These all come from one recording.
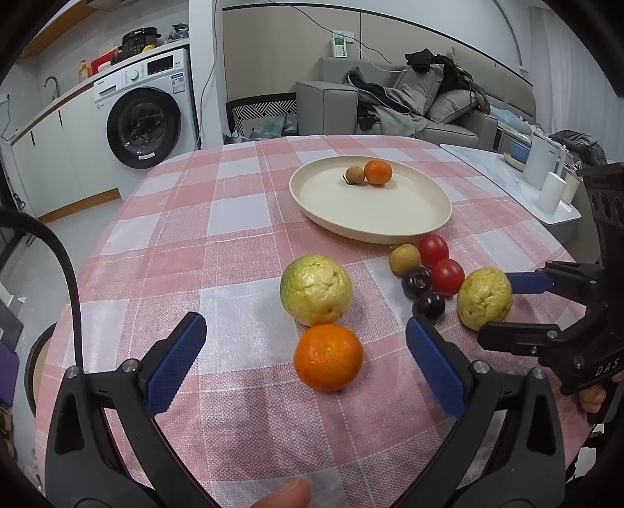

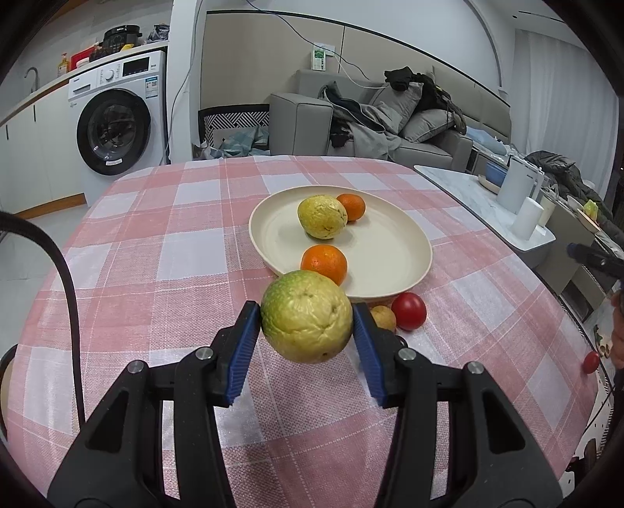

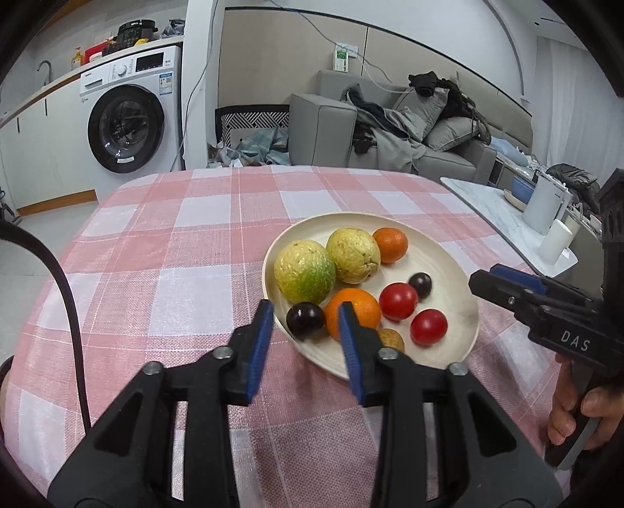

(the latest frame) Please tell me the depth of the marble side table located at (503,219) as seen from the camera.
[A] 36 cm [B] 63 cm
B

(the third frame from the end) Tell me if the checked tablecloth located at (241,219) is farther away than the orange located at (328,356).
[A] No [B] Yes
B

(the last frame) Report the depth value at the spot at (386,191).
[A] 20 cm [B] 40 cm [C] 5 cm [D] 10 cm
B

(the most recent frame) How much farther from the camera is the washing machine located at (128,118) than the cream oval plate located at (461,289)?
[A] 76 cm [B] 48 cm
A

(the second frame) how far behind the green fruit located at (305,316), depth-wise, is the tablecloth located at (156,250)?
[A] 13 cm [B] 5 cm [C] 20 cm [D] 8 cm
A

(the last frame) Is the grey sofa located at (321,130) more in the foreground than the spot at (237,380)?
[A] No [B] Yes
A

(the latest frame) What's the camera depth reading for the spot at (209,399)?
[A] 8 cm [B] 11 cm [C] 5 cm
C

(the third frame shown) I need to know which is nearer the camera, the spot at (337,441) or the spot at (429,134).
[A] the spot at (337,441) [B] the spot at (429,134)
A

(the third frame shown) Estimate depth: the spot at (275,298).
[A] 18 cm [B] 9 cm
A

